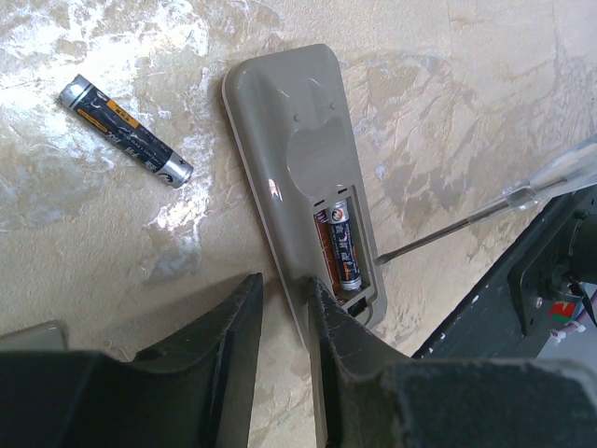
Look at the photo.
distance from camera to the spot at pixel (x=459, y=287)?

255 millimetres

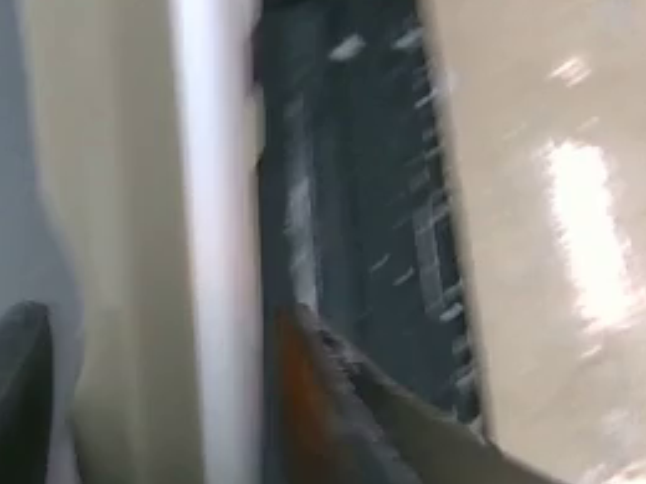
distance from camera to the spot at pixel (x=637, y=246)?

360 millimetres

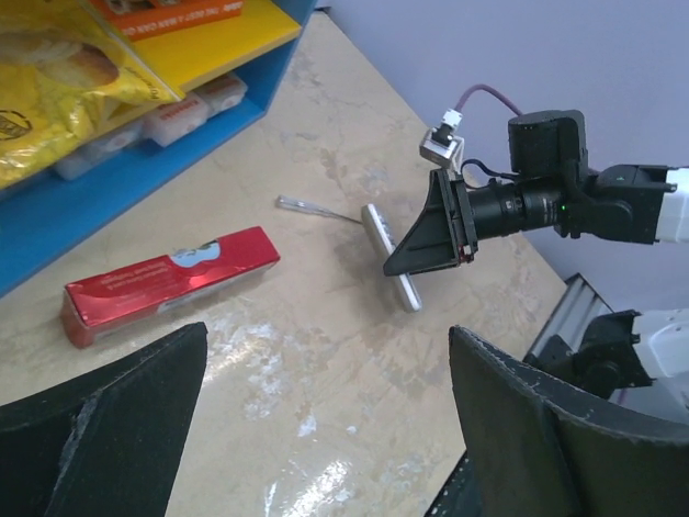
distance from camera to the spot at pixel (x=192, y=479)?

337 millimetres

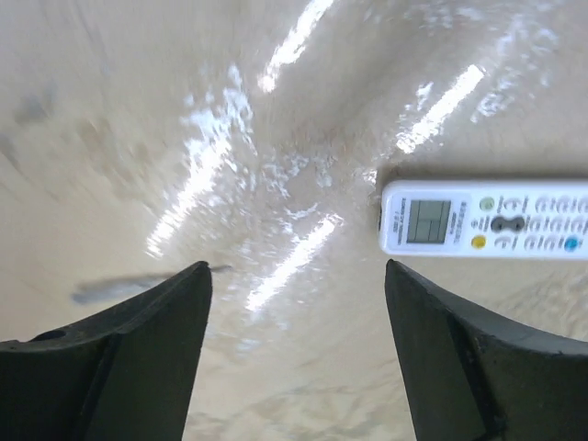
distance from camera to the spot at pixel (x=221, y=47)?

202 millimetres

